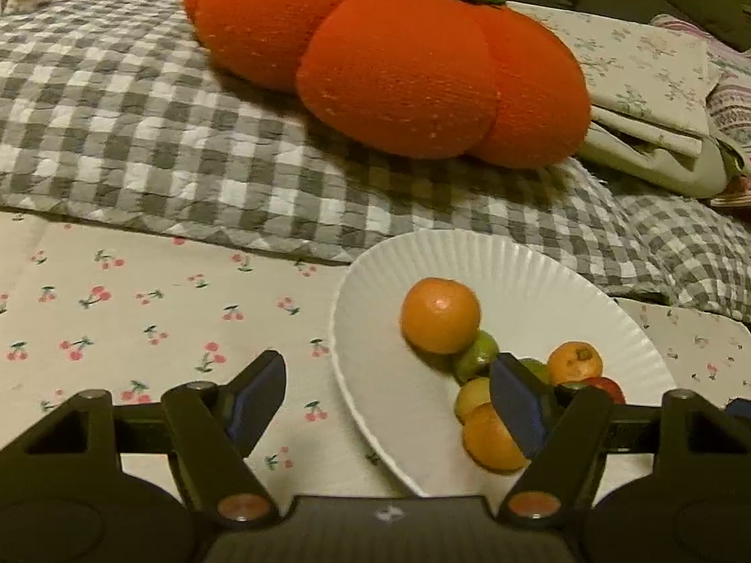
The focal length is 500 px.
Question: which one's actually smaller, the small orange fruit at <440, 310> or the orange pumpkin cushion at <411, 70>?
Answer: small orange fruit

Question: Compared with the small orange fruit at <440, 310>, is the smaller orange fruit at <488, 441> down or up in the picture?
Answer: down

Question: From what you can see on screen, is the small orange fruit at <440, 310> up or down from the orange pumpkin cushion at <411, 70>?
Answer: down

